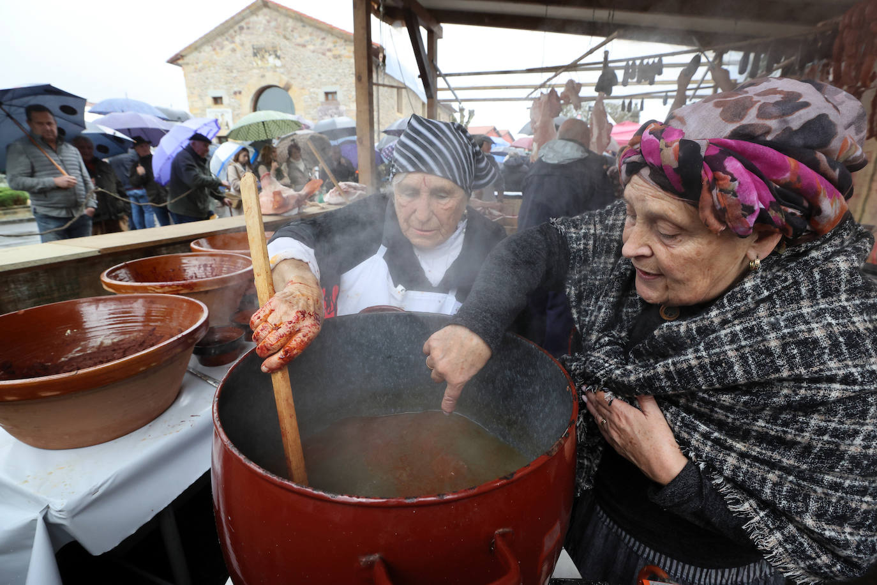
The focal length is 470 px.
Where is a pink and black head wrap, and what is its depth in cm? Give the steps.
Location: (759, 156)
Edge pixels: (618, 159), (864, 154)
Size in pixels = sqrt((864 - 618)**2 + (159 - 154)**2) = 246 px
True size ~ 31.3 cm
Distance from the camera = focal length * true size / size in pixels = 470 * 31.3 / 246 = 59.8 cm
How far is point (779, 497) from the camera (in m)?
0.649
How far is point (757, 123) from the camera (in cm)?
61.5
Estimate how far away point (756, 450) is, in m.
0.663
